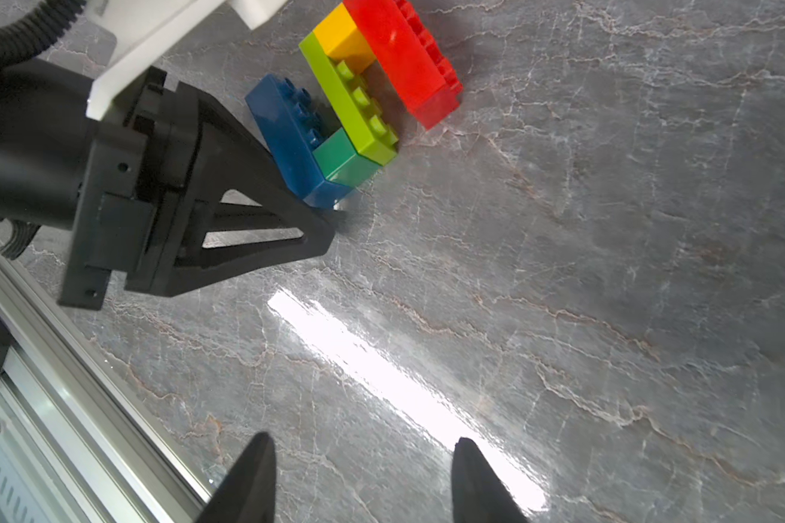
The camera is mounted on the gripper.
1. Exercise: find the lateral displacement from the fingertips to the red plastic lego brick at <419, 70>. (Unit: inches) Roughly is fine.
1 in right.
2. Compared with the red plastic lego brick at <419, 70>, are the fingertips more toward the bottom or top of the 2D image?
Bottom.
